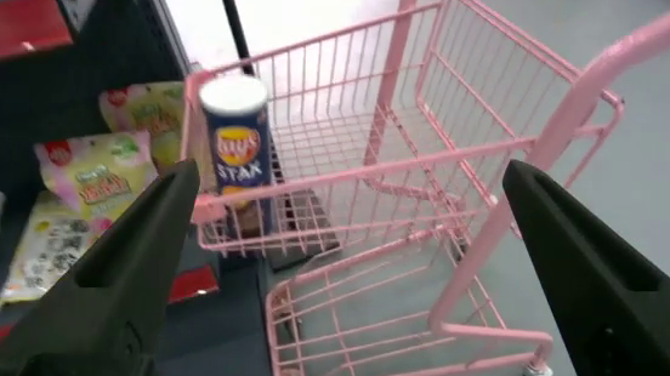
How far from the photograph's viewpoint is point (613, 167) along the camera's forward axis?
1466 mm

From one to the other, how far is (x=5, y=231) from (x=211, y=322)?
1.533 ft

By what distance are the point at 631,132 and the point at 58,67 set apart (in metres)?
1.854

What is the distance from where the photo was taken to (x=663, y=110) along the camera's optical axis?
165.2cm

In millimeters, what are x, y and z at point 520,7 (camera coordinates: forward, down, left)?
(2350, -1048, -1068)

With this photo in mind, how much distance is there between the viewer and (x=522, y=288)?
1153 mm

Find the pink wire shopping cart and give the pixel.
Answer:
[563, 101]

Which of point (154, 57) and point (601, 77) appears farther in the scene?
point (154, 57)

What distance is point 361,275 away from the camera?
3.752ft

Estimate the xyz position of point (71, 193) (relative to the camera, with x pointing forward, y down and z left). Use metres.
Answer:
(0.569, 0.008, 0.389)

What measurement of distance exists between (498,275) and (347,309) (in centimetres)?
45.3

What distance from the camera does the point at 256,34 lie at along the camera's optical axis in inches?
84.76

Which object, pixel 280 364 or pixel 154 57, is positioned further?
pixel 280 364

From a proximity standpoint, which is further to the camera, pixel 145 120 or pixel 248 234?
pixel 145 120

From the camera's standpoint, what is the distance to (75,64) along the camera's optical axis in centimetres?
63.3

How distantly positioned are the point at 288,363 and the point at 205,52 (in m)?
1.764

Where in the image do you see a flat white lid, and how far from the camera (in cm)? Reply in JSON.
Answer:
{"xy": [234, 94], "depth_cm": 38.8}

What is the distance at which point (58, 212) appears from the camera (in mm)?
687

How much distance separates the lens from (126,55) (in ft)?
2.117
